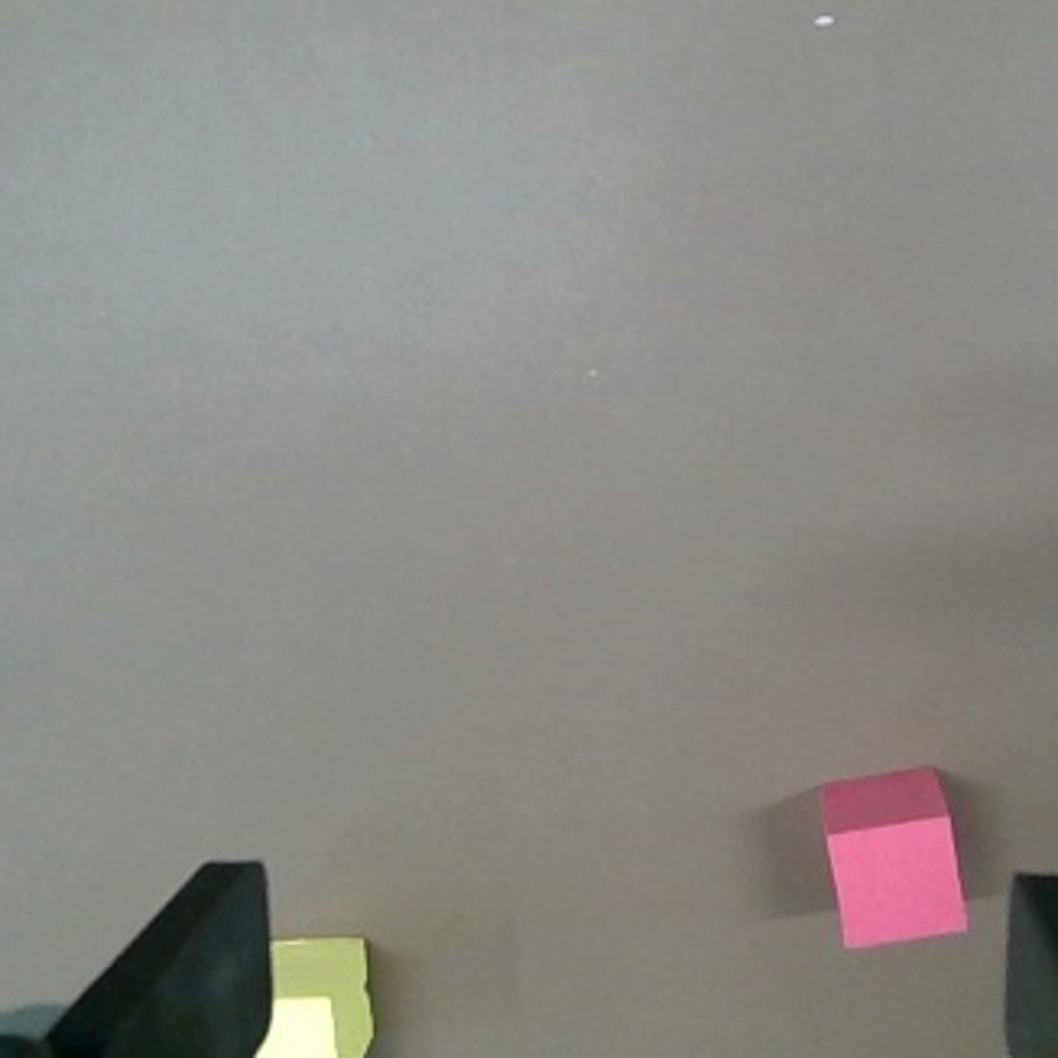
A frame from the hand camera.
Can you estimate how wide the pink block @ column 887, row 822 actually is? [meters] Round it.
Roughly 0.06 m.
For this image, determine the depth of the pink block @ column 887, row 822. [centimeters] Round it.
Approximately 60 cm.
